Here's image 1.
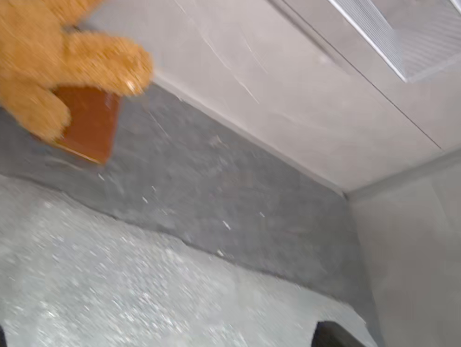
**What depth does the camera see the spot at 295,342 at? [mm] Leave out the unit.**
546

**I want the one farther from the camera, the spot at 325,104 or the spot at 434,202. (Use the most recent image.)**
spot at 434,202

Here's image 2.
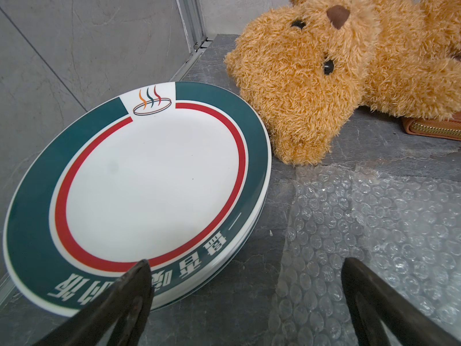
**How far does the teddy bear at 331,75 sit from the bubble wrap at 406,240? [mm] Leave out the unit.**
131

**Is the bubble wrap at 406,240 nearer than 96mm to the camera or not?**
No.

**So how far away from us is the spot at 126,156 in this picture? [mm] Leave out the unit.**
201

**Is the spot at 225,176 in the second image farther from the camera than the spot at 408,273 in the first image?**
No.

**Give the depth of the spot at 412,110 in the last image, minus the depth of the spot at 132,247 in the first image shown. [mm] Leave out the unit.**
-232

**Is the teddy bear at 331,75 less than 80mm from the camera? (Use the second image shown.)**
No.

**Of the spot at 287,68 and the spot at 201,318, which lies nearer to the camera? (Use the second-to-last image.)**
spot at 201,318

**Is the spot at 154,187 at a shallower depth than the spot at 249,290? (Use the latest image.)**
No.

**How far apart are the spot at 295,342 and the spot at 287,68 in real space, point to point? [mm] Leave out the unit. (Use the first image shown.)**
449

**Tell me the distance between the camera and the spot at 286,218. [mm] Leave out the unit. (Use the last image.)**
160

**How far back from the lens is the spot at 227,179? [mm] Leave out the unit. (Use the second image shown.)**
168

